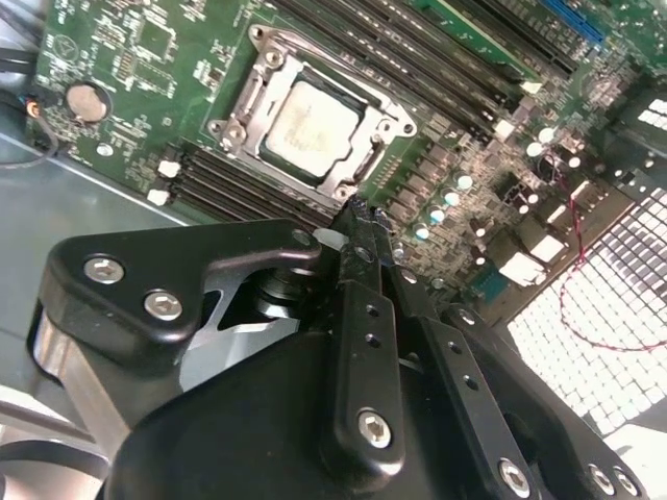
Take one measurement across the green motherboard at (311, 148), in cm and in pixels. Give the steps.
Actual size ≈ 31.0 cm
Edges: (64, 148), (595, 148)
Apparent size = 595 − 64 = 531 px
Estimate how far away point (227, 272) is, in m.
0.09
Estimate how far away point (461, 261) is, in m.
0.28
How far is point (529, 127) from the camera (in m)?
0.23
